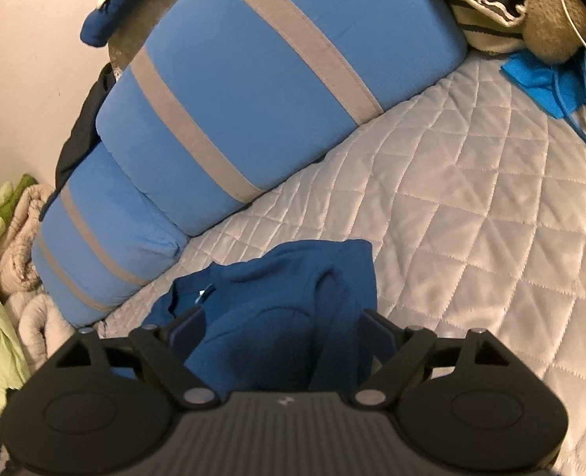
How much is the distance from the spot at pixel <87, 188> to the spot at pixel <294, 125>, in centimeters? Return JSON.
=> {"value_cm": 44.6}
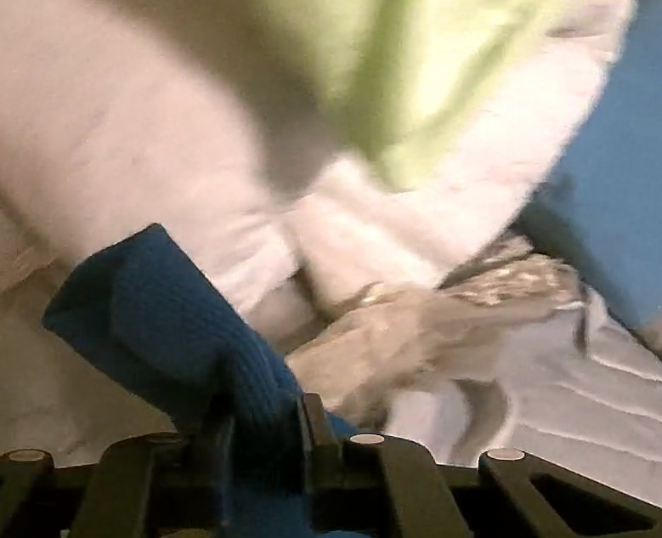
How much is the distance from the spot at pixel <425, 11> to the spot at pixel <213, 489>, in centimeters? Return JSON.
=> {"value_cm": 11.9}
